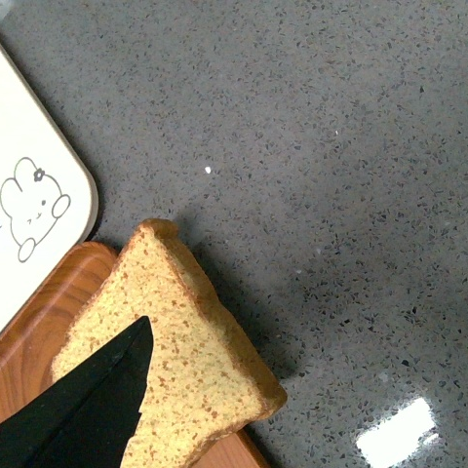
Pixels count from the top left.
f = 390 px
fingertips—the wood tray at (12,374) distance?
a. 28 centimetres b. 17 centimetres
a. 28 centimetres
